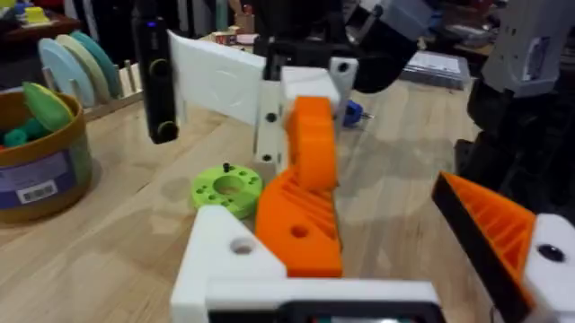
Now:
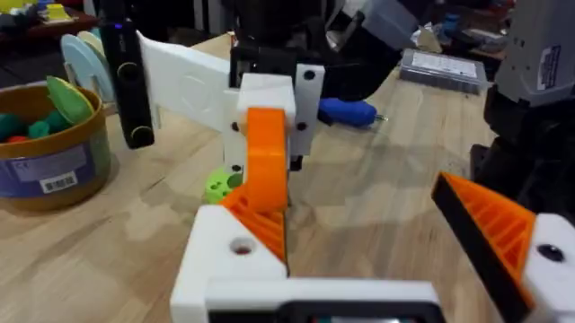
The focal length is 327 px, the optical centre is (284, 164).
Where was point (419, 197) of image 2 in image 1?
[405, 193]
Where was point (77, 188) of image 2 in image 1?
[58, 197]
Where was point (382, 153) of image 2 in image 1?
[368, 151]
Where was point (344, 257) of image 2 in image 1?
hidden
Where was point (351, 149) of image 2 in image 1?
[339, 147]
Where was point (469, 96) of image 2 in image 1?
[453, 92]
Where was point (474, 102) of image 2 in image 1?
[458, 98]
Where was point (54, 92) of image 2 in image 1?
[31, 99]
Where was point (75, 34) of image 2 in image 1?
[54, 38]
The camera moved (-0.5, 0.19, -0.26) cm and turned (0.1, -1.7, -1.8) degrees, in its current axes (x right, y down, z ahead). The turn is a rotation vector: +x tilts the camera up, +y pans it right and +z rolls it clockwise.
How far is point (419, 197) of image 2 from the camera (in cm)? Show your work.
Same point in image 1: (405, 193)
Lens distortion: small
Without the rotation = (405, 193) rotated by (-0.1, 1.7, 1.8) degrees = (415, 198)
Disparity in x = 415 − 419 = -4 px, too small to triangulate
Depth by eye ≈ 44.3 cm
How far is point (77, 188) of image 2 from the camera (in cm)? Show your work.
Same point in image 1: (58, 197)
Lens distortion: small
Without the rotation = (58, 197) rotated by (-0.1, 1.7, 1.8) degrees = (71, 190)
Disparity in x = 71 − 77 = -6 px, too small to triangulate
Depth by eye ≈ 36.9 cm
